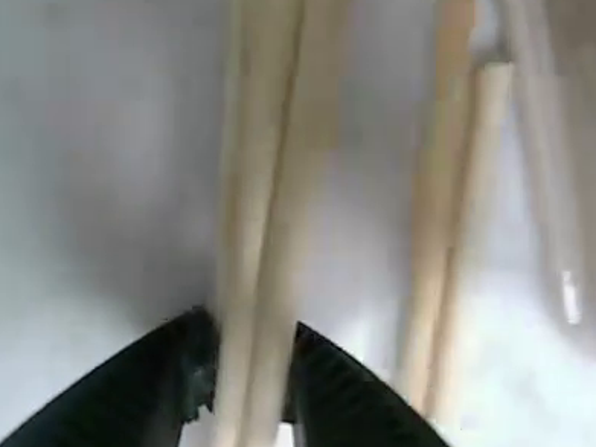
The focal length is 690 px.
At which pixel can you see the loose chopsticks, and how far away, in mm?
(455, 164), 133 mm

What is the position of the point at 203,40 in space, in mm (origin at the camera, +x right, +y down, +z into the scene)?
(-16, -32, 118)

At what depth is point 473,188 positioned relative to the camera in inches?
5.27

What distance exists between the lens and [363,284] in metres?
0.141

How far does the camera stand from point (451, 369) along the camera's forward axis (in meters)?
0.146

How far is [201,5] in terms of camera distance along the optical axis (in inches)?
4.56

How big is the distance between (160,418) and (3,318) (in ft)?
0.144

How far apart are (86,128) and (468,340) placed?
3.44 inches

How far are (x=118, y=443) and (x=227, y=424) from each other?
3.9 centimetres

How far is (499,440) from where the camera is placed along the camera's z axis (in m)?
0.152

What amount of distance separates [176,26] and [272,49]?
1.7cm

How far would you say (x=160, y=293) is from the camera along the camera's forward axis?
13.2cm

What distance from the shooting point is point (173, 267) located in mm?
130

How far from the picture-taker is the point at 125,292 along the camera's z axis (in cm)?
13.1

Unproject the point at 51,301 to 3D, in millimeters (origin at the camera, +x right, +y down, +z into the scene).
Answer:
(-47, 15, 129)
